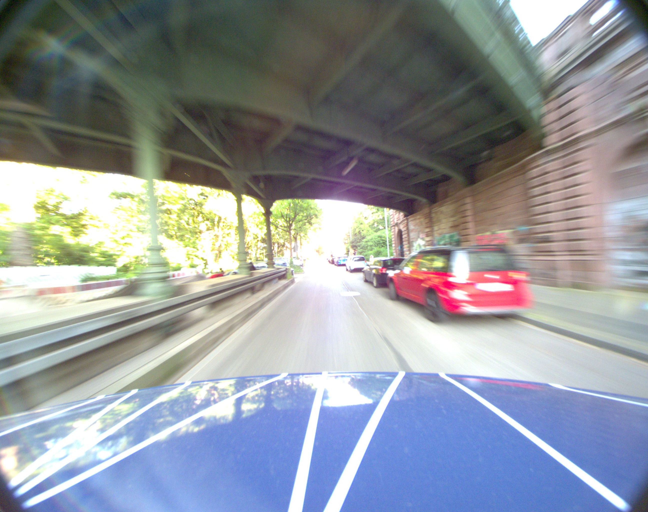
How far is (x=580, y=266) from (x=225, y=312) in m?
9.76

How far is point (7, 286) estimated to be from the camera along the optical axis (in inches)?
369

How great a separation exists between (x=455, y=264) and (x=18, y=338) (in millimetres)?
5888

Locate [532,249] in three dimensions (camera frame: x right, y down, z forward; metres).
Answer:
(7.27, -0.31, 7.97)

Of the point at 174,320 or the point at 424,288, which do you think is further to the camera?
the point at 424,288

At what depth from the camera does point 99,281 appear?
512 inches

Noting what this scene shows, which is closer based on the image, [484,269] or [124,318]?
[124,318]

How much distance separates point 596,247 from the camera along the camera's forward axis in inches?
242

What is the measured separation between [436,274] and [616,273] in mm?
5494

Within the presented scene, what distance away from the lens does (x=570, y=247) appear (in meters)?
6.70

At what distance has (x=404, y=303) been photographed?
652 centimetres

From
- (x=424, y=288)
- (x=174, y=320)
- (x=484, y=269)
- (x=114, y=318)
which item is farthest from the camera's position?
(x=424, y=288)

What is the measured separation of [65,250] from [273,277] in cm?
1478

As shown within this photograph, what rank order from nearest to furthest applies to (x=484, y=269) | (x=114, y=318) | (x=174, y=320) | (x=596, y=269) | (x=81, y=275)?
(x=114, y=318)
(x=174, y=320)
(x=484, y=269)
(x=596, y=269)
(x=81, y=275)

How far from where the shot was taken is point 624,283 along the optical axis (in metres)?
5.92

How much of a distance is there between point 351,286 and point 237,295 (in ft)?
23.8

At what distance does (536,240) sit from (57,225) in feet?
138

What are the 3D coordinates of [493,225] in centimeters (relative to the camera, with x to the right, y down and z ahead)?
(724, -142, 981)

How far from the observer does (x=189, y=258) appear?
2411cm

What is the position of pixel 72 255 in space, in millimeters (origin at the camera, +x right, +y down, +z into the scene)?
(-16268, -228, 14622)

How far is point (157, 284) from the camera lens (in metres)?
3.85

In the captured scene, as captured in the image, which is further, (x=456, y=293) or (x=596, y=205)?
(x=596, y=205)

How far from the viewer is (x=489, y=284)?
167 inches
